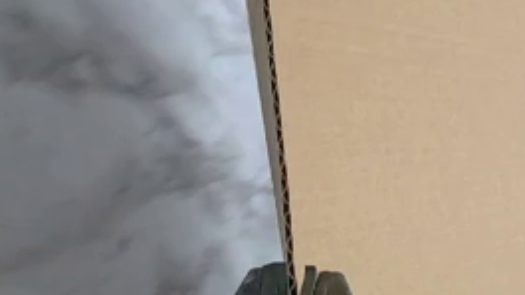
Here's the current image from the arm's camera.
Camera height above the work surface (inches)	8
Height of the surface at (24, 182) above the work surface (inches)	0
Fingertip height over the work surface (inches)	6
